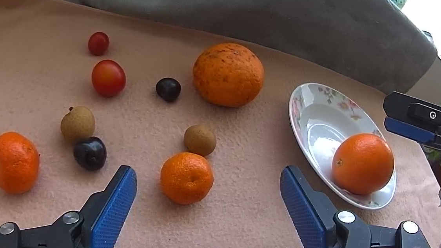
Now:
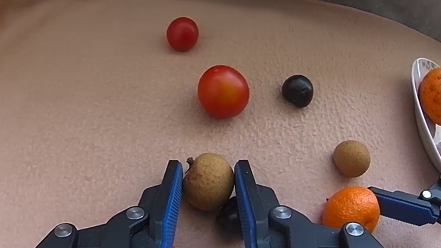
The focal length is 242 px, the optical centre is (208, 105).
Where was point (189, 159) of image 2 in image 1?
[70, 108]
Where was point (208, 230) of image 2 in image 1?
[70, 158]
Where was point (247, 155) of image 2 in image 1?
[113, 121]
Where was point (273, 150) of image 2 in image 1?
[134, 122]
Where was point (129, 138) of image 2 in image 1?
[44, 95]
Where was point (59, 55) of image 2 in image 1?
[20, 43]
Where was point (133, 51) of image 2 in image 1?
[65, 49]
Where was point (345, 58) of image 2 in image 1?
hidden
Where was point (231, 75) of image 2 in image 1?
[111, 65]
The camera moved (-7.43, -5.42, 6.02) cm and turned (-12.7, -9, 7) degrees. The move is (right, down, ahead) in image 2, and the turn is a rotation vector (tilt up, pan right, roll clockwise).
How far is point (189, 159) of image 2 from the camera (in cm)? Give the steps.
In image 1: (70, 108)
Lens distortion: too large to triangulate
Depth by eye ≈ 12.9 cm
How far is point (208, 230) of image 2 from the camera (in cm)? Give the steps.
In image 1: (70, 158)
Lens distortion: too large to triangulate
Depth by eye ≈ 11.8 cm
